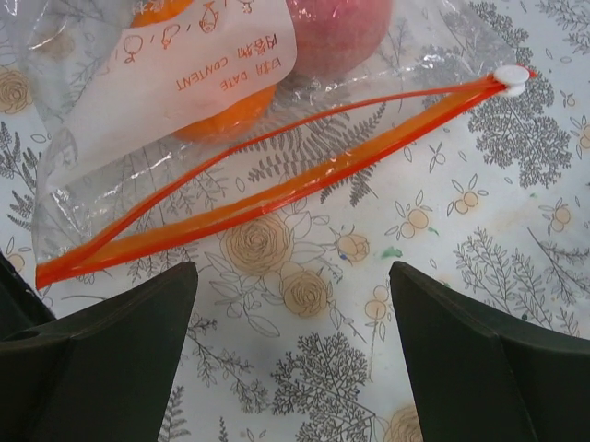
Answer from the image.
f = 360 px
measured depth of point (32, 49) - 22 centimetres
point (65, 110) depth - 22 centimetres
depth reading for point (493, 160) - 23 centimetres
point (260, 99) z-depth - 20 centimetres
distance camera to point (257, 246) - 21 centimetres
